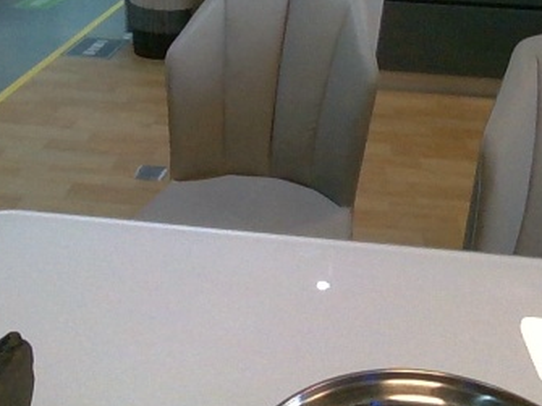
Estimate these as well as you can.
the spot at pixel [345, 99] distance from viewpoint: 1.383 metres
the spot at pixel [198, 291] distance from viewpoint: 0.706 metres
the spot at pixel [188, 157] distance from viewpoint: 1.548 metres
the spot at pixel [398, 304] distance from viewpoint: 0.704 metres
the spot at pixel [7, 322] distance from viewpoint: 0.642 metres
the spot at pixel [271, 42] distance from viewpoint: 1.422 metres
